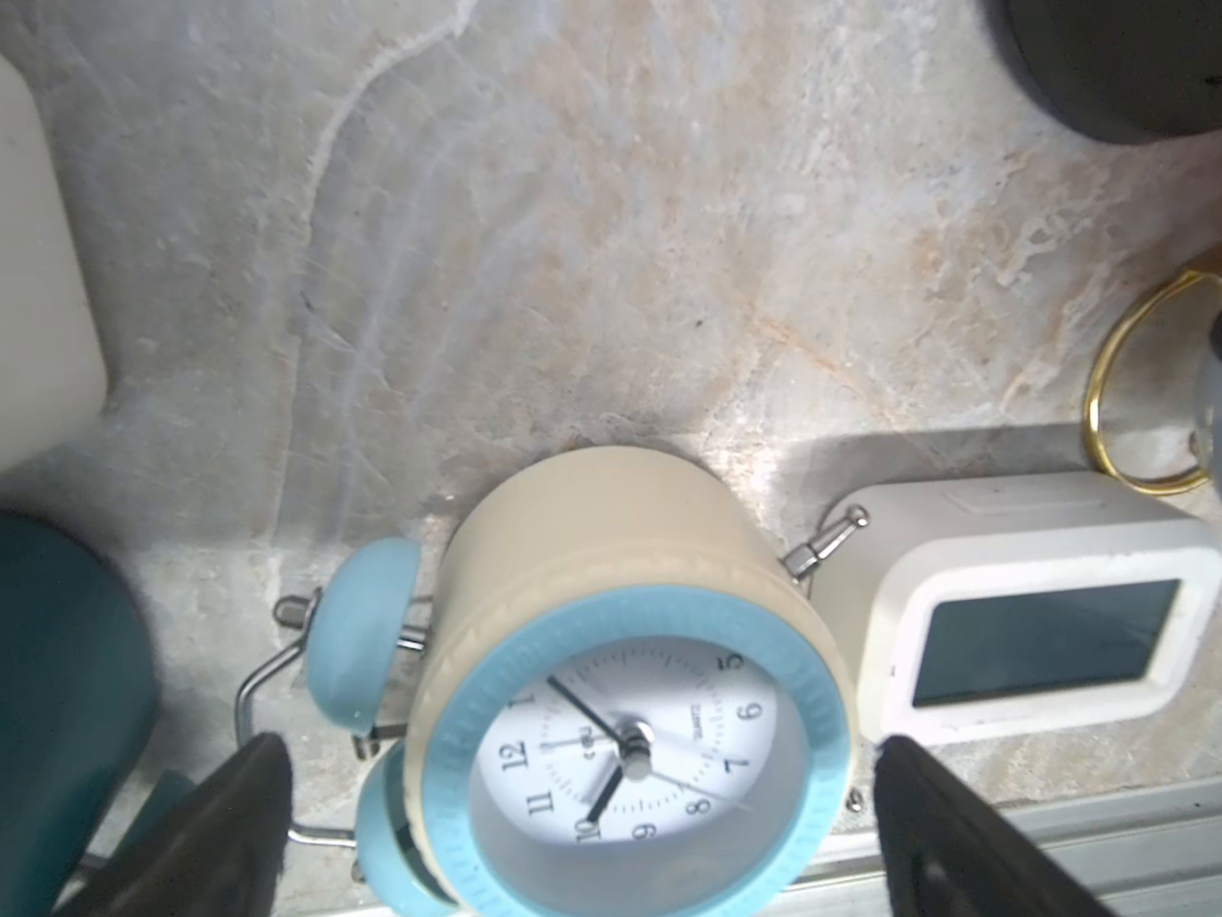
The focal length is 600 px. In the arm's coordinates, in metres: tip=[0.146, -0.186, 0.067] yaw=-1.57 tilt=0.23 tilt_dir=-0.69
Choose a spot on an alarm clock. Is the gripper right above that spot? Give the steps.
Alarm clock: at (631, 710)
Going straight down, the gripper lands at: (585, 700)
Offset right in the image ≈ 0.009 m
Offset up in the image ≈ -0.004 m
Image right, in the arm's axes = (cos(yaw), sin(yaw)) = (cos(-1.57), sin(-1.57)) = (0.001, -1.000)
Image up, in the arm's axes = (-sin(yaw), cos(yaw)) = (1.000, 0.001)
Move = offset right × image right + offset up × image up = 0.009 × (0.001, -1.000) + (-0.004) × (1.000, 0.001) = (-0.004, -0.009) m
Target = tip + move = (0.146, -0.186) + (-0.004, -0.009) = (0.142, -0.195) m
Distance to move = √((-0.004)² + (-0.009)²) = 0.010 m
Lined up (within 0.02 m)? 0.010 < 0.02, so yes
